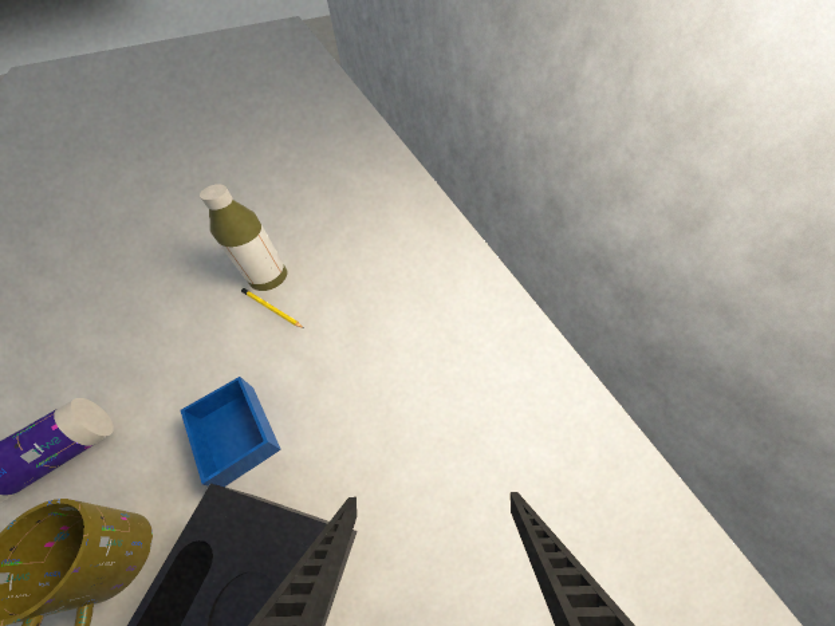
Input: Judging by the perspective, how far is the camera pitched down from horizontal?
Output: 54°.
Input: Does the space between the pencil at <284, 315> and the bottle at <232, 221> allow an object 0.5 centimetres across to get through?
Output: Yes.
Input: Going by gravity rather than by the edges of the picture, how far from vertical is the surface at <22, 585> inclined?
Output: 3°.
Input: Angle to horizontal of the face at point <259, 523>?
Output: 0°.
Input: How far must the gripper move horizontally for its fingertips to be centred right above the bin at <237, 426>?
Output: 23.6 centimetres.
